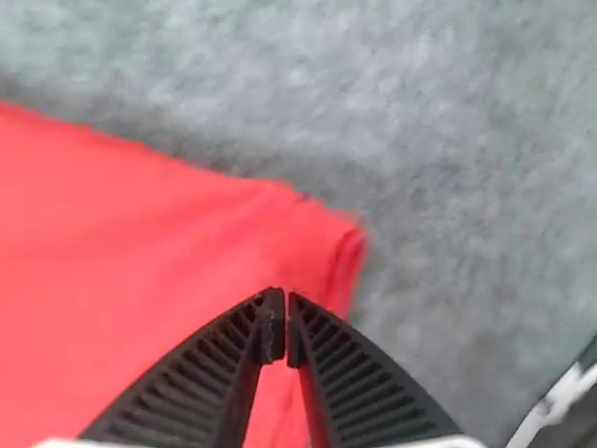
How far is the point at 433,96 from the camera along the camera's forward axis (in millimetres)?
170

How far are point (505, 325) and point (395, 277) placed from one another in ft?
0.161

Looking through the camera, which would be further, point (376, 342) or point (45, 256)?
point (376, 342)

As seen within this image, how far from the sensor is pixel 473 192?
0.576 feet

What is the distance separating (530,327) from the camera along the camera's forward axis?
0.184m

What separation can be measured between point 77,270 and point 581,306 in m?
0.185

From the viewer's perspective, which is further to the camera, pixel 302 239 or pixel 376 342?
pixel 376 342

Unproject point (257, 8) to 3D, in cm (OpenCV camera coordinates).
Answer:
(-1.4, -7.3, 16.3)

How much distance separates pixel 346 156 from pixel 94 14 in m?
0.095

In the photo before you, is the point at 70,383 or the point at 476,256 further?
the point at 476,256

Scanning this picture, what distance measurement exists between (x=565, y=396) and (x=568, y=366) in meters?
0.012

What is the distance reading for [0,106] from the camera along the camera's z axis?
15.6 cm

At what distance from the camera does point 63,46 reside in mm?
158

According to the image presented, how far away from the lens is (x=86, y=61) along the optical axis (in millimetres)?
160

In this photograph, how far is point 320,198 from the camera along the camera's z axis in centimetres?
17.1

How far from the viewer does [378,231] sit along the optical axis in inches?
6.85

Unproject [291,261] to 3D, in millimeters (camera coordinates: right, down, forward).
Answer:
(-2, 12, 156)

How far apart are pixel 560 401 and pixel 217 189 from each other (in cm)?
15.5

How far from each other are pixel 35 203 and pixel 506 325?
6.84 inches

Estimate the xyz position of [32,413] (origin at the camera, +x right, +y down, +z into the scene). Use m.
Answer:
(-0.085, 0.061, 0.156)

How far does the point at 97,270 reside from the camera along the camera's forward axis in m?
0.152
